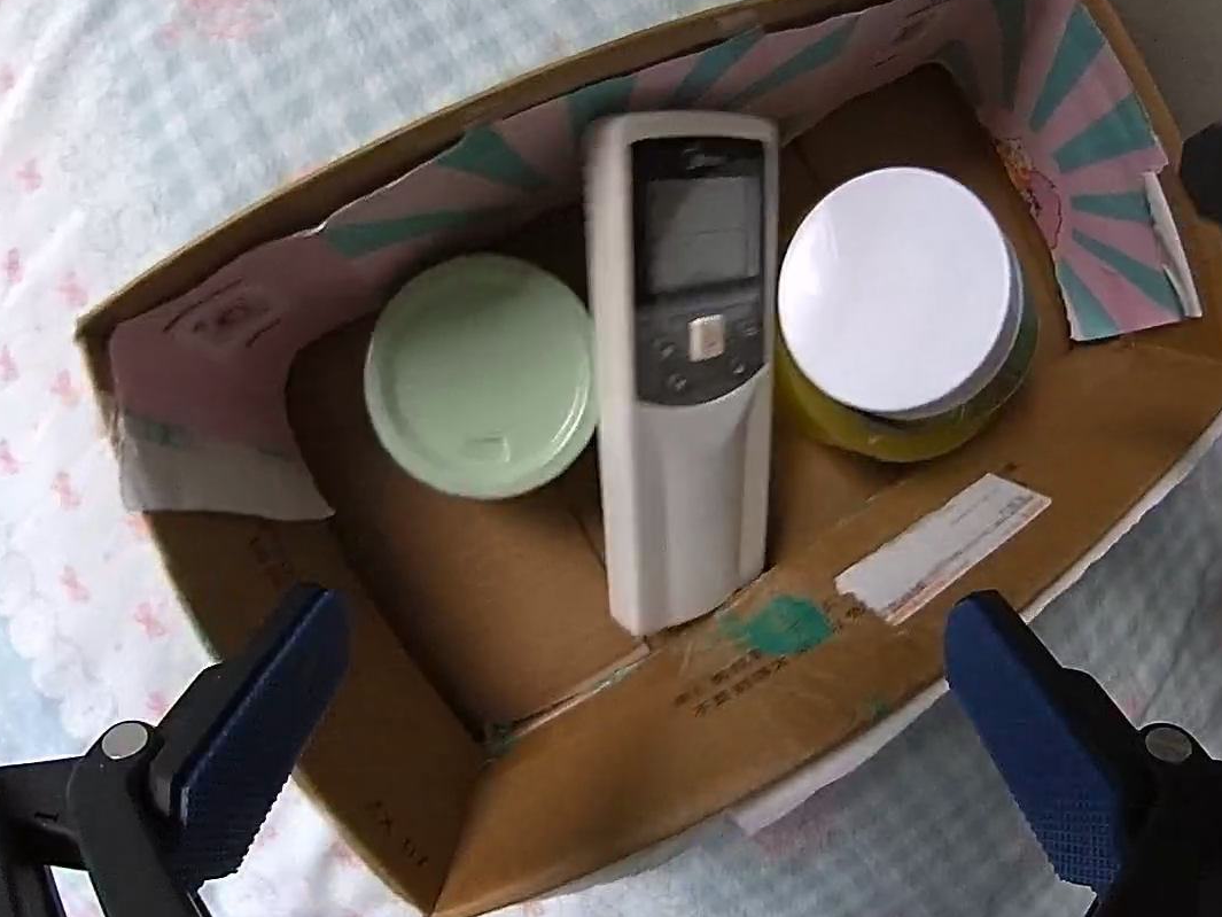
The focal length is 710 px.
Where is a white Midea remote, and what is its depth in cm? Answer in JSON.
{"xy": [685, 368], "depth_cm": 19.9}
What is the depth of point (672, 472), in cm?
20.7
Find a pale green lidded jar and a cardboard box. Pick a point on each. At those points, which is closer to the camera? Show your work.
Pale green lidded jar: pixel (479, 375), depth ≈ 19.7 cm
Cardboard box: pixel (764, 721), depth ≈ 16.9 cm
Comparison: 16.9 < 19.7
Closer: cardboard box
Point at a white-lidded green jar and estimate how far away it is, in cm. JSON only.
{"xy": [895, 308], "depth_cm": 18.2}
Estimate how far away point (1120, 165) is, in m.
0.20
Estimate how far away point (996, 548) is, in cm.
18.6
